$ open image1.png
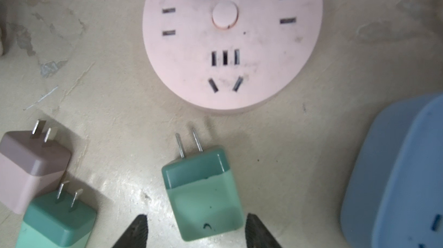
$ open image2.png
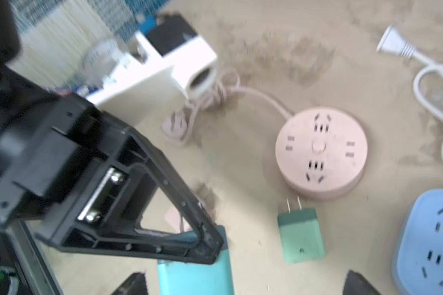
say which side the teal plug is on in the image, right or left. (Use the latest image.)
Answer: Right
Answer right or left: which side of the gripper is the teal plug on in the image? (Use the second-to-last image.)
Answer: Left
